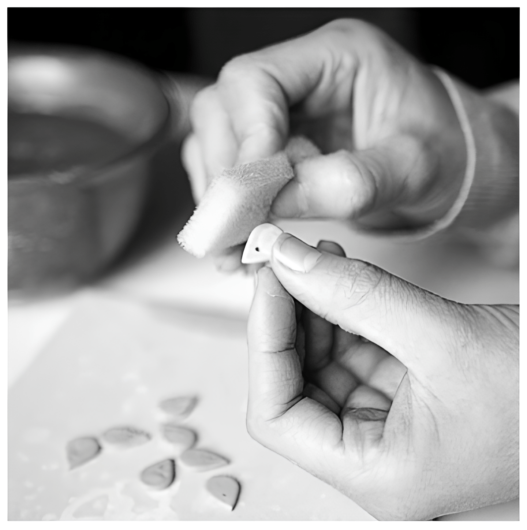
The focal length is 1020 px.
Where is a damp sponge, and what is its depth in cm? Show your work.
Pixel: (241, 200)
Endpoints: (185, 249), (309, 140)
Size in the image = √((309 - 185)² + (249 - 140)²) = 165 px
Real size ≈ 6.8 cm
Distance from the camera = focal length · real size / size in the image = 1020 · 6.8 / 165 = 42.0 cm
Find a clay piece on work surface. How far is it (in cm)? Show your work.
Pixel: (202, 459)
Endpoints: (179, 457), (228, 462)
Size in the image = √((228 - 179)² + (462 - 457)²) = 49 px
Real size ≈ 2.2 cm
Distance from the camera = focal length · real size / size in the image = 1020 · 2.2 / 49 = 45.8 cm
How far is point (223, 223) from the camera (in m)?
0.412
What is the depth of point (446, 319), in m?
0.410
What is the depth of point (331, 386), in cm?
45.6
